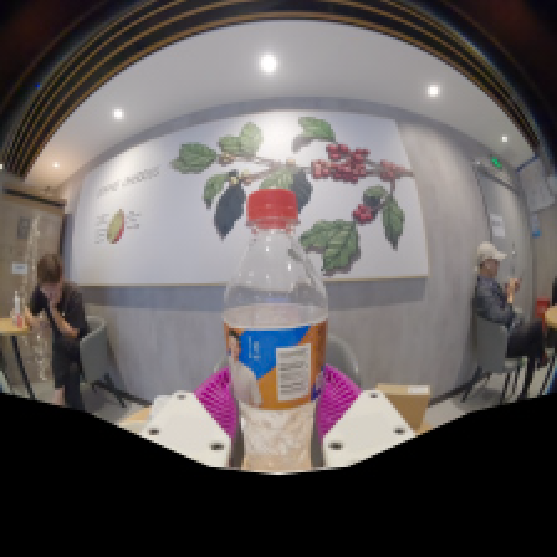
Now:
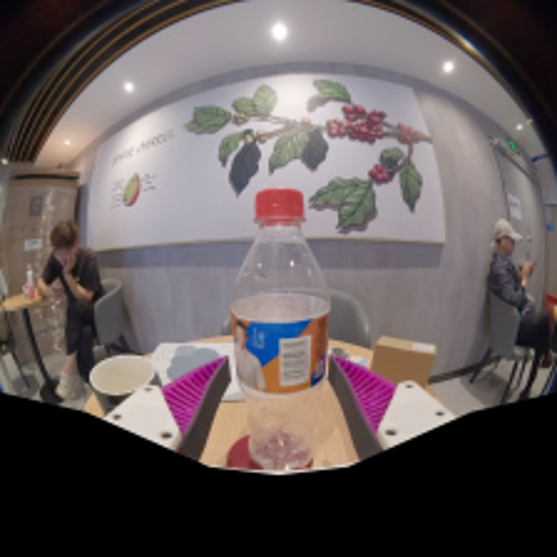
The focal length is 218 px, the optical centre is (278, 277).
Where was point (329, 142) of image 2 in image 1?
[313, 184]
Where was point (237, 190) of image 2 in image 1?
[222, 233]
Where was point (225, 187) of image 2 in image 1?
[209, 230]
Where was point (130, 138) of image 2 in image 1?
[116, 170]
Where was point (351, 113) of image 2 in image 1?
[335, 152]
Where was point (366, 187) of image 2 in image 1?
[350, 229]
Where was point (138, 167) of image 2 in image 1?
[123, 203]
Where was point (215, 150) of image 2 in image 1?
[200, 191]
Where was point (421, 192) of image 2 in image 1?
[403, 229]
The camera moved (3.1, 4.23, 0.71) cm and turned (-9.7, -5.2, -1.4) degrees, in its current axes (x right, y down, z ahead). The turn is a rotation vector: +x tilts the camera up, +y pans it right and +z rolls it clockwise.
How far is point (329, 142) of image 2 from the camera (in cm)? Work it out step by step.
Same point in image 1: (313, 184)
Lens distortion: too large to triangulate
Estimated depth ~ 108.1 cm
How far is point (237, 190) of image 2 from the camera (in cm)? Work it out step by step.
Same point in image 1: (222, 233)
Lens distortion: too large to triangulate
Estimated depth ~ 121.8 cm
